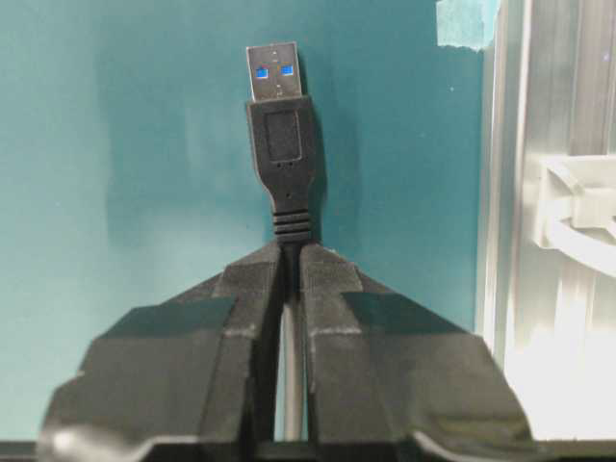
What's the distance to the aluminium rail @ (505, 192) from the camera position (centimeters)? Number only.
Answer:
14.0
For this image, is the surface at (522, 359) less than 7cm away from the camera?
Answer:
Nope
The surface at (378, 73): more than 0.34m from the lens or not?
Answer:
Nope
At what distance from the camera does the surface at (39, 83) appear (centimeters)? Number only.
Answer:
14.8
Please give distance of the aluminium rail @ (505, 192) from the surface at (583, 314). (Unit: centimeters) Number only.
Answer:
3.4
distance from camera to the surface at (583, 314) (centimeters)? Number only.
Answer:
14.3
